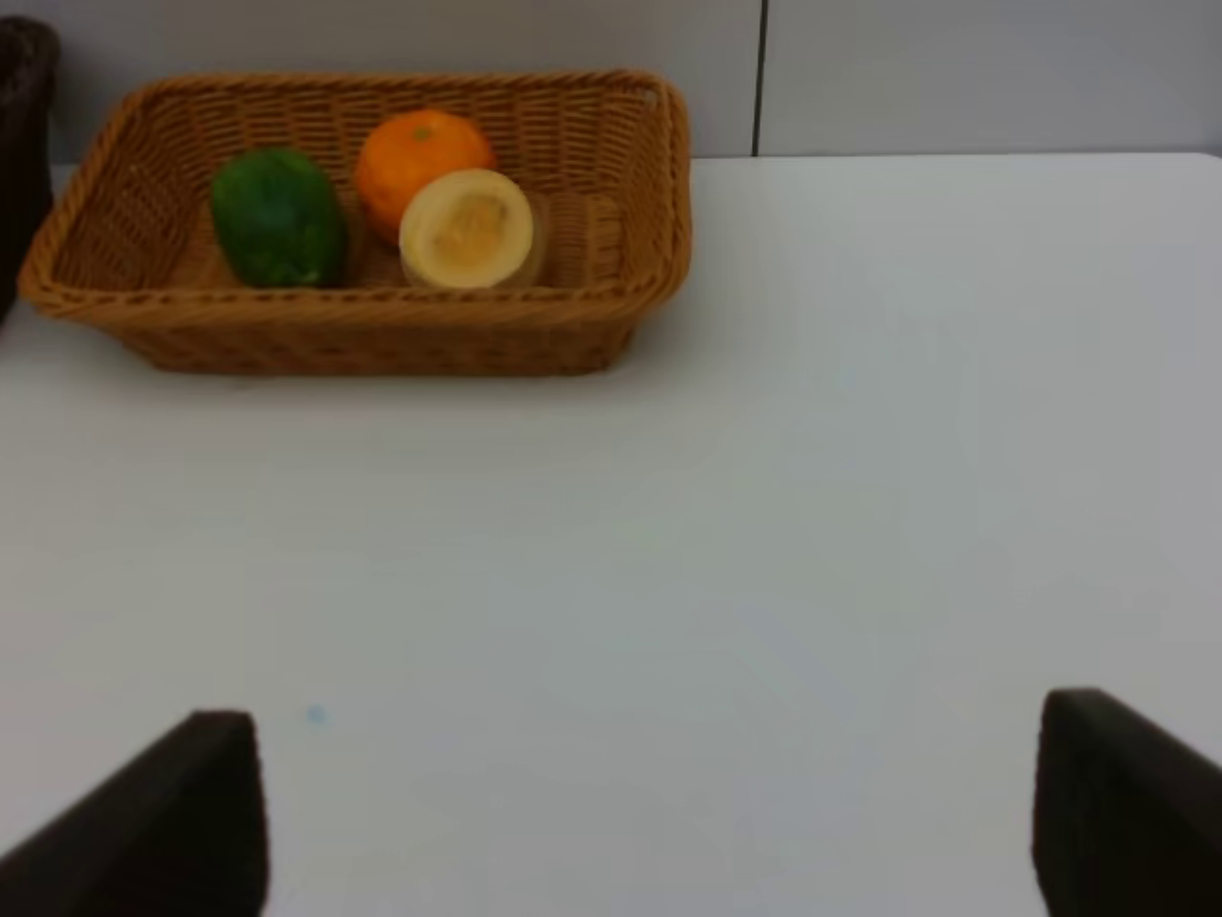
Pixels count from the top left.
Compute the depth of the tan basket in camera coordinates.
A. 31.2 centimeters B. 50.1 centimeters
B.
Can you estimate how long the tan basket is?
A. 61.0 centimeters B. 89.3 centimeters C. 41.7 centimeters D. 28.5 centimeters
D.
